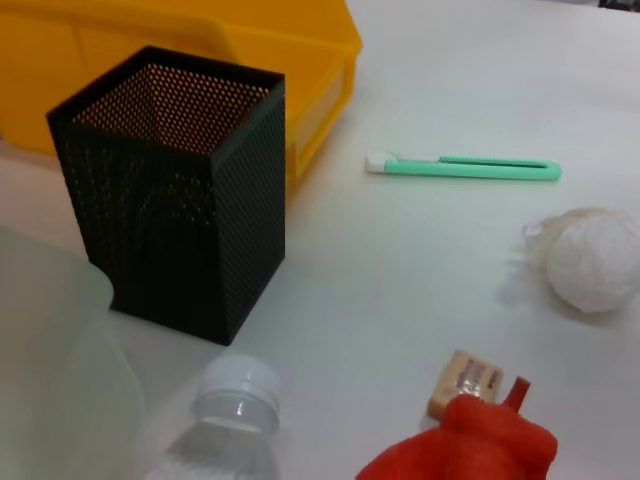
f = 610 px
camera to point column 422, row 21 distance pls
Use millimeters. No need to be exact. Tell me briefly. Somewhere near 604 mm.
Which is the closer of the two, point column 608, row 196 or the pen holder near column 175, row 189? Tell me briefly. The pen holder near column 175, row 189 is in front.
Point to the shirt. I can't spot any shirt.
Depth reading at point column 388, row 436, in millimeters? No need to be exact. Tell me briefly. Maybe 257 mm.
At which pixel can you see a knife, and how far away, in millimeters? column 464, row 167, 397 mm
